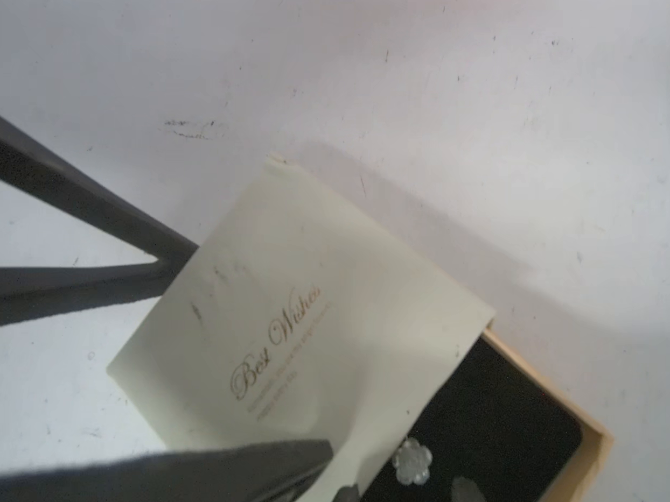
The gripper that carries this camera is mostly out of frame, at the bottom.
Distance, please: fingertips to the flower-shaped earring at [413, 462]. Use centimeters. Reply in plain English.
The separation between the fingertips and the flower-shaped earring at [413, 462] measures 2.9 cm.
